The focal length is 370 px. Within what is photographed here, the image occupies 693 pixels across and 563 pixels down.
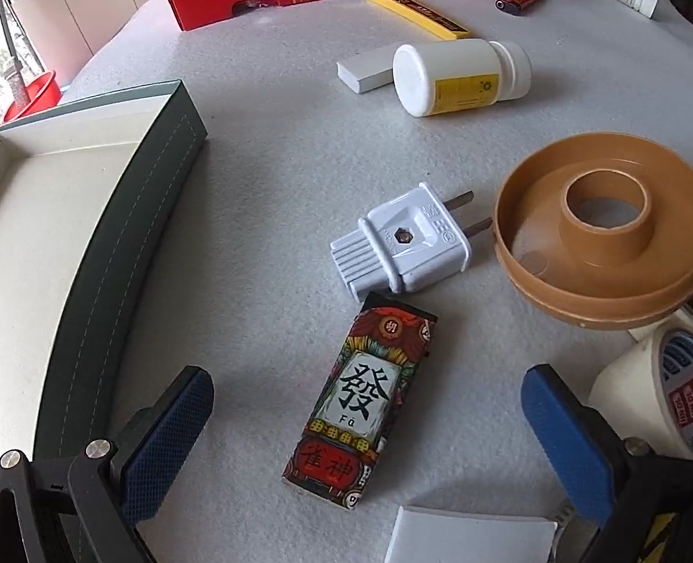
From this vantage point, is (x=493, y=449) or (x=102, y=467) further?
(x=493, y=449)

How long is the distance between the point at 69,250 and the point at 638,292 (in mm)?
229

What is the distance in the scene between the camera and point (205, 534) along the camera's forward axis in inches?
3.79

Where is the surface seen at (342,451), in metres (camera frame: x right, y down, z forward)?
(-0.002, 0.049, 0.098)

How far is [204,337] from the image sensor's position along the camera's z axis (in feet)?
0.41

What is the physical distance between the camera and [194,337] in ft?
0.41

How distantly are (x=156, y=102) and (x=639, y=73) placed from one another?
325 millimetres

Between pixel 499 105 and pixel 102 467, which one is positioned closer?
pixel 102 467

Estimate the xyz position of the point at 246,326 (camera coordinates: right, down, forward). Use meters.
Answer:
(-0.035, 0.016, 0.126)

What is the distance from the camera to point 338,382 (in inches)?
4.17

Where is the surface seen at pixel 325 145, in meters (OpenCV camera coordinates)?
(-0.010, -0.061, 0.157)

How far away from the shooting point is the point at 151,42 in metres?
0.23

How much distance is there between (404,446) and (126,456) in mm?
80

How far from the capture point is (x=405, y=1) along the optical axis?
0.20 meters

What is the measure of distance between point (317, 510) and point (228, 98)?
0.20 m

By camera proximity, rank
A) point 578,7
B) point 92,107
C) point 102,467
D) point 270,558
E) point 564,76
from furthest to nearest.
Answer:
point 578,7 > point 564,76 > point 92,107 > point 270,558 > point 102,467

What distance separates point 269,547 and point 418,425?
0.212 feet

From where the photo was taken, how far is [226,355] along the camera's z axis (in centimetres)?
12.2

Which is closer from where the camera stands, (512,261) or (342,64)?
(512,261)

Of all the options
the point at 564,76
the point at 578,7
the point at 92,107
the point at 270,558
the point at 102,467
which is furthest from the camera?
the point at 578,7

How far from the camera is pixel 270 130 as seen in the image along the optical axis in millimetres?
165

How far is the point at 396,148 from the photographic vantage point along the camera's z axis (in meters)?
0.15

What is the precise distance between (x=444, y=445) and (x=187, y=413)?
0.255 ft
